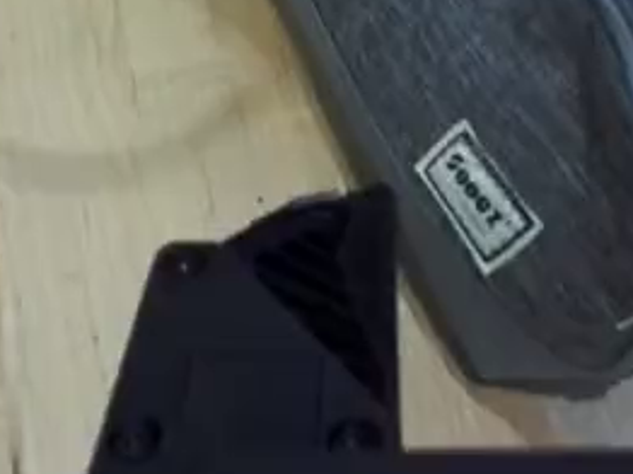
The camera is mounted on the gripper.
| the small white label longest dimension | 1.4 inches |
